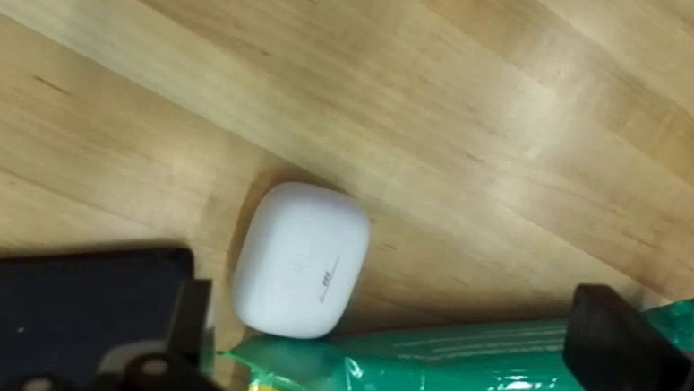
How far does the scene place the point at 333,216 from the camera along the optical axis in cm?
25.2

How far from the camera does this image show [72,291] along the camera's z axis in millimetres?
240

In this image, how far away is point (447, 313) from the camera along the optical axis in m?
0.317

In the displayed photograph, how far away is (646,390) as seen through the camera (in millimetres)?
134

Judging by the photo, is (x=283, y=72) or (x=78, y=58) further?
(x=283, y=72)

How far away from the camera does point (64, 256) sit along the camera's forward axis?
24.5 centimetres

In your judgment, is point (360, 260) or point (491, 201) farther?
point (491, 201)

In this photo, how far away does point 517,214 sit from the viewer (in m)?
0.314

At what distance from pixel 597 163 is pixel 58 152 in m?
0.238

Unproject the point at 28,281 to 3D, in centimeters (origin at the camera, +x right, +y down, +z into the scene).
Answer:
(-11.9, 3.2, 23.4)

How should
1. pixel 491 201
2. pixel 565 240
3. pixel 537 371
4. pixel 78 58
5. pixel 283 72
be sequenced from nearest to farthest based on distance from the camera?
pixel 78 58, pixel 283 72, pixel 537 371, pixel 491 201, pixel 565 240

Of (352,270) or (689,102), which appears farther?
(689,102)

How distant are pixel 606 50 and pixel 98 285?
0.778 feet

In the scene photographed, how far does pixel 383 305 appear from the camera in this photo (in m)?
0.304

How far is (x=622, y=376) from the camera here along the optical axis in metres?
0.142

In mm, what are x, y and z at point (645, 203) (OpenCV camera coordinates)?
(143, 4, 338)

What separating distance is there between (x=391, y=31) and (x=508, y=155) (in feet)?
0.260

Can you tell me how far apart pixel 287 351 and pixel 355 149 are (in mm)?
88

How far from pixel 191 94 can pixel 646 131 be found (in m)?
0.212

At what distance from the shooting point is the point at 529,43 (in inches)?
11.49

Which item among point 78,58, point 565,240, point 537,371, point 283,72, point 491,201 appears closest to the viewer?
point 78,58

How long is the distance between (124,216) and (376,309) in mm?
122

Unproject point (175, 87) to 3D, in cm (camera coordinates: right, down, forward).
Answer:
(-6.5, -4.1, 24.5)
